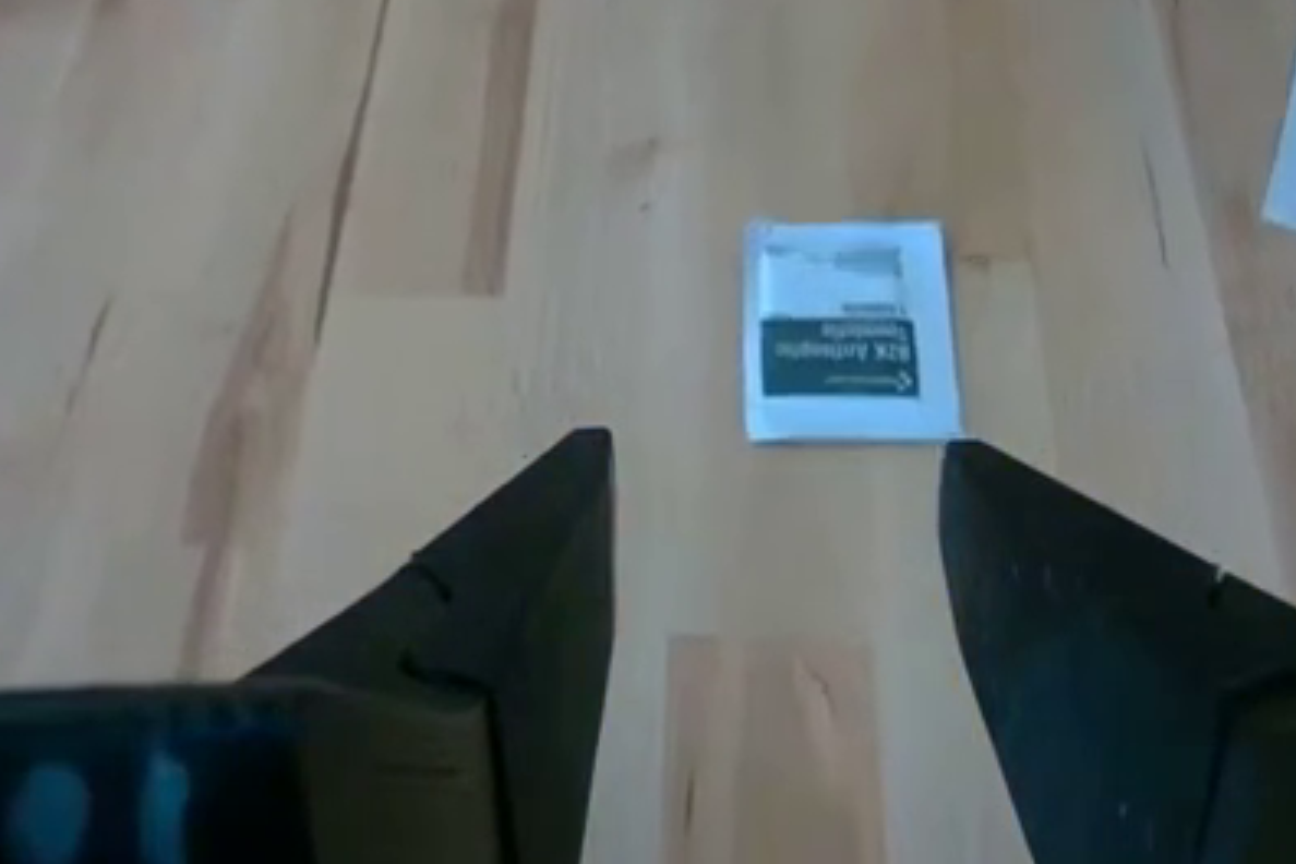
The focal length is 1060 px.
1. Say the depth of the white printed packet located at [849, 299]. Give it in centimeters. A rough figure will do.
26 centimeters
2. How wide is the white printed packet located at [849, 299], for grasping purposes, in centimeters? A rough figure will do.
5 centimeters
